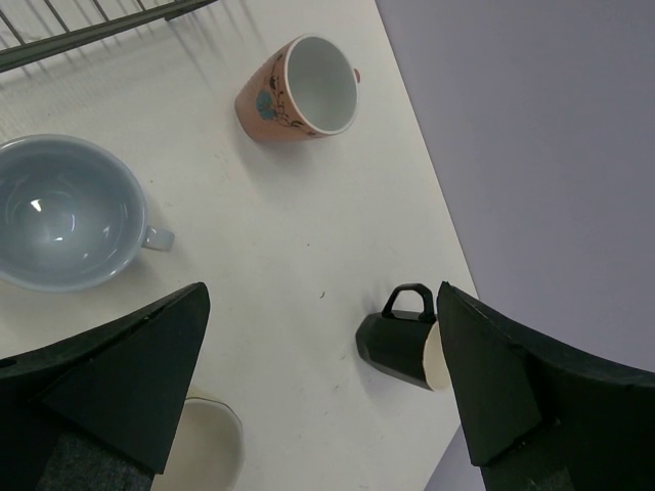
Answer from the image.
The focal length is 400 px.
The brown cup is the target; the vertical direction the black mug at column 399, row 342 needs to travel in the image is up.
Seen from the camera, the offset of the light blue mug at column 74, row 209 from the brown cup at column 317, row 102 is 0.16 meters to the left, 0.11 meters down and 0.10 meters back.
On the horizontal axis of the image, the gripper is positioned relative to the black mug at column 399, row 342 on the left.
